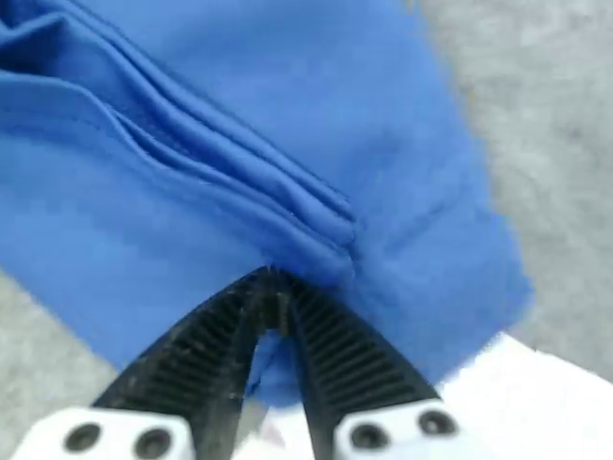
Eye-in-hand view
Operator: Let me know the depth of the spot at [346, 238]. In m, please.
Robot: 0.122 m
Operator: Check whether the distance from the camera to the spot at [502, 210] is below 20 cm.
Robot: Yes
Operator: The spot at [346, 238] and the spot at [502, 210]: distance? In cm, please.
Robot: 4.5 cm
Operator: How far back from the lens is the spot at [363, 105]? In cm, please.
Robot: 11.0 cm
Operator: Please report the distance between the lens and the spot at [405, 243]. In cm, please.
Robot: 12.3 cm
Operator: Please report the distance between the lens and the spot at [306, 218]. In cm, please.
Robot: 11.9 cm
